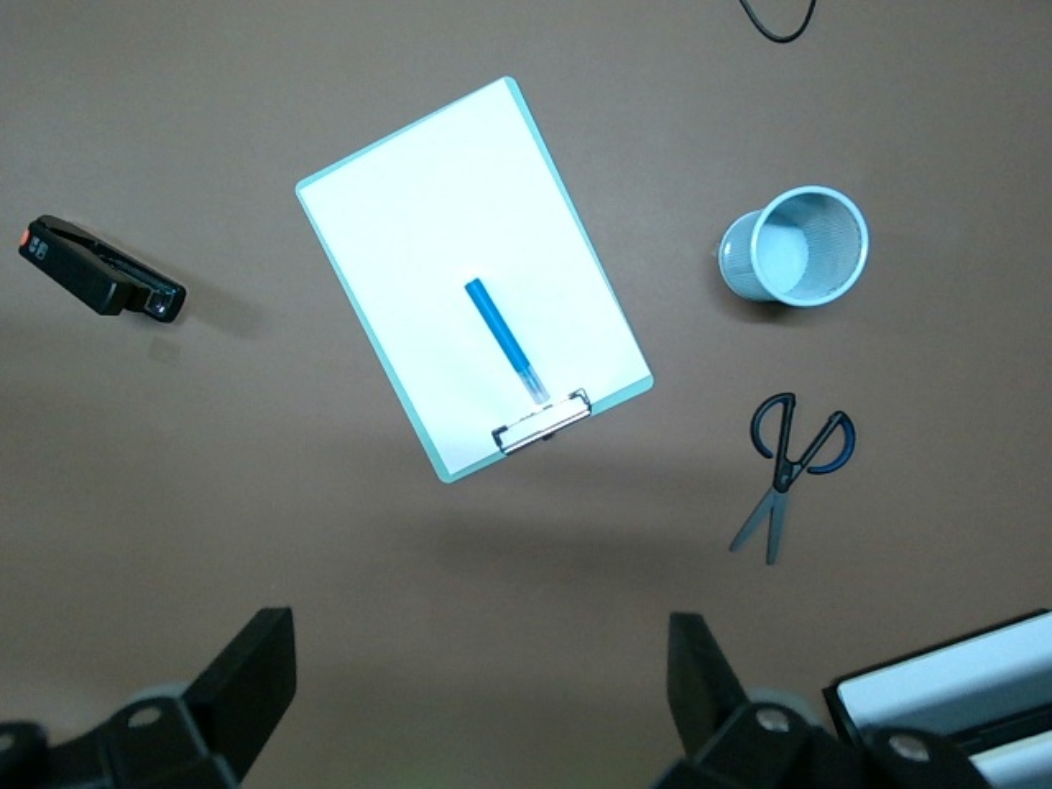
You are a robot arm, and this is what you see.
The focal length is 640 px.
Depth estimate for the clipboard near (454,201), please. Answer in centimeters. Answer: 57.8 centimeters
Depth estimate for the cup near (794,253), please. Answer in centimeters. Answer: 56.5 centimeters
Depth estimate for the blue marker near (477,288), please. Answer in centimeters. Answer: 57.0 centimeters
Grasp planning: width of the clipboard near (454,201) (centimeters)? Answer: 22.1 centimeters
